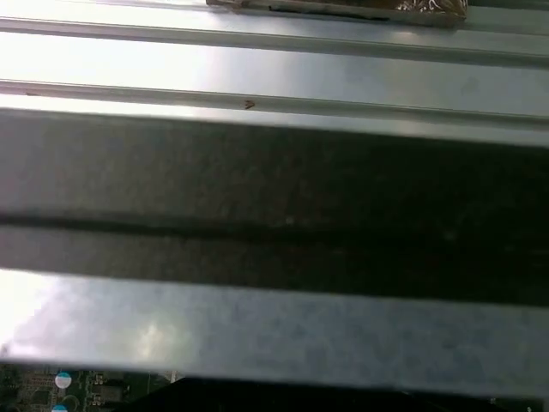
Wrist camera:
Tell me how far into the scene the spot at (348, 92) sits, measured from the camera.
The picture puts the spot at (348, 92) at a depth of 20.7 centimeters.
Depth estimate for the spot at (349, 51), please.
From the viewpoint of this photo, the spot at (349, 51) is 21.0 centimeters away.
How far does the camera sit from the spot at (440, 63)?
The estimated depth of the spot at (440, 63) from the camera is 21.0 centimeters.
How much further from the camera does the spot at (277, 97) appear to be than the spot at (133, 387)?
Measured from the camera, the spot at (277, 97) sits behind the spot at (133, 387) by 4.1 centimeters.
